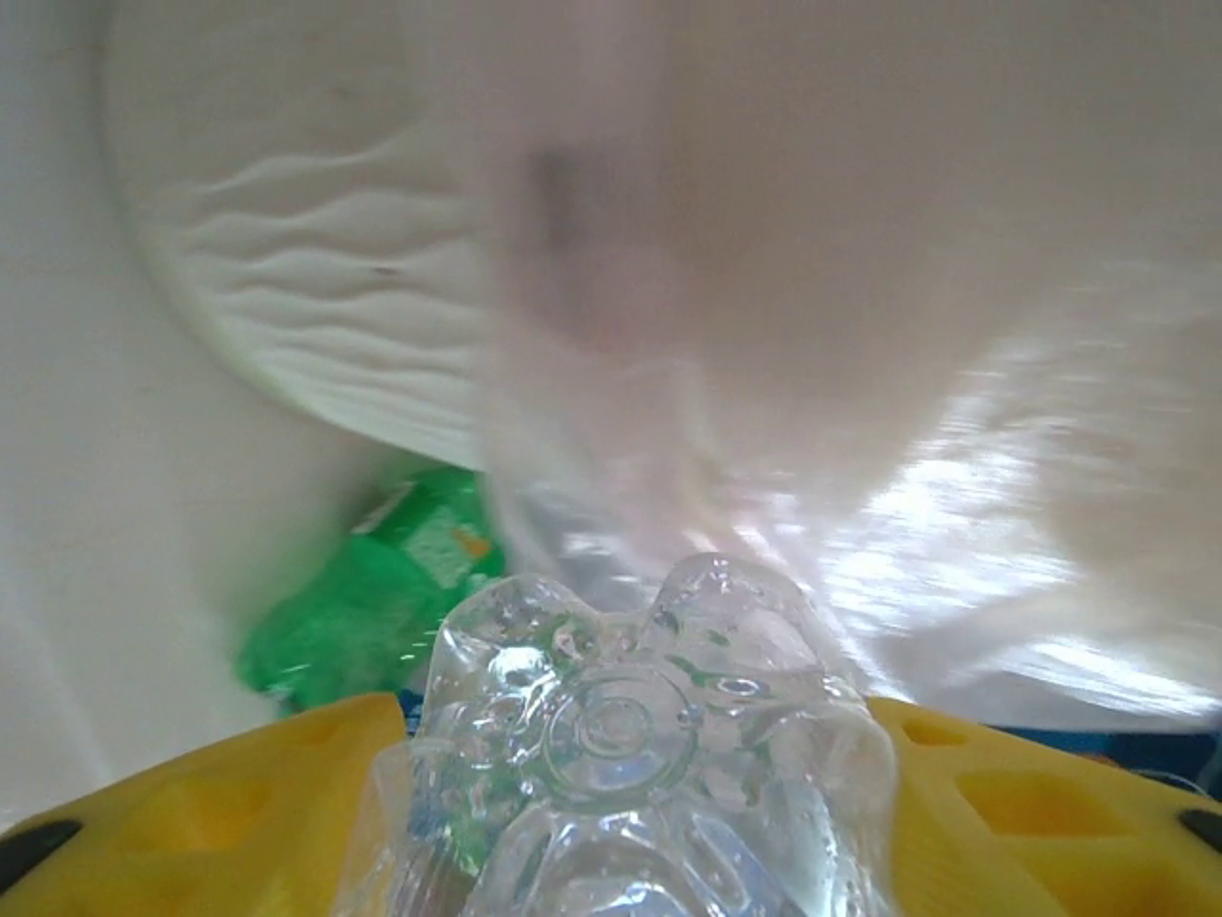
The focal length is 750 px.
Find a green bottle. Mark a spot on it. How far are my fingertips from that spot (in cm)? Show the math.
Where the fingertips would meet: pixel (624, 737), depth ≈ 9.4 cm
Green bottle: pixel (354, 635), depth ≈ 28.1 cm
Forward = object depth - fingertip depth = 28.1 - 9.4 = 18.7 cm
Right of the fingertips ≈ -9.9 cm
Down from the fingertips ≈ 3.2 cm
Straight-line distance = √(forward² + right² + down²) = √(18.7² + (-9.9)² + 3.2²) = 21.4 cm
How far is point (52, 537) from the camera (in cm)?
24.4
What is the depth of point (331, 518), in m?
0.322
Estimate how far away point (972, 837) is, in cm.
6.1
